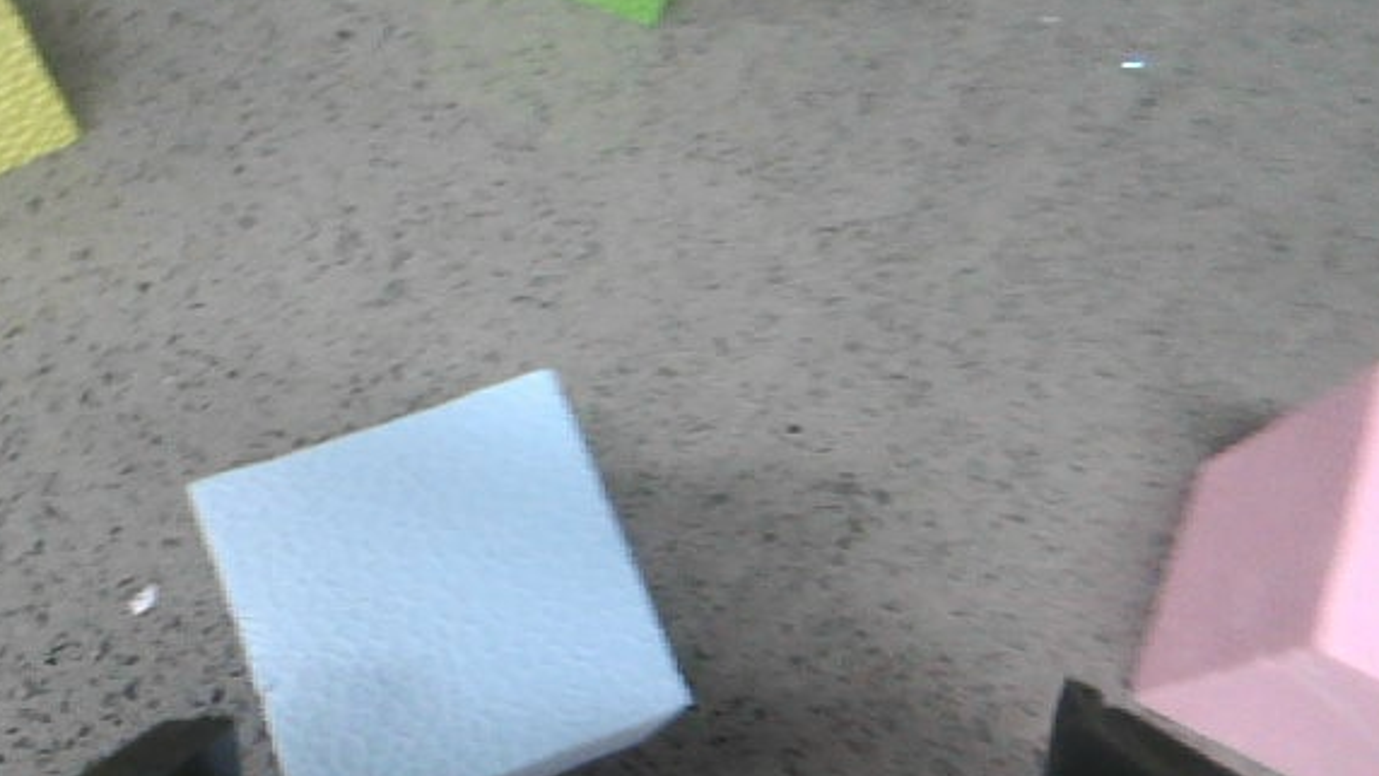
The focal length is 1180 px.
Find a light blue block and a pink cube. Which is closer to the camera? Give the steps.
Light blue block: at (435, 606), depth ≈ 18.0 cm
Pink cube: at (1303, 618), depth ≈ 20.4 cm
Comparison: 18.0 < 20.4
Closer to the camera: light blue block
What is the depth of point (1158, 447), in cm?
27.3
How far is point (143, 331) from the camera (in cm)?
25.0
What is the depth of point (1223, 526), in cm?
24.7
